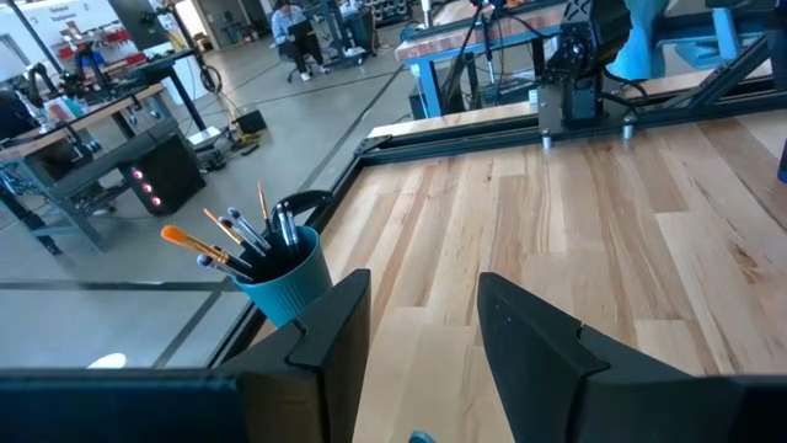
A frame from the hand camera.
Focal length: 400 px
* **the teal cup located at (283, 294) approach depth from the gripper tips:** 19.4 cm
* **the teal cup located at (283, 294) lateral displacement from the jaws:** 10.4 cm left
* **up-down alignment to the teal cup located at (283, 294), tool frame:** 11.2 cm down
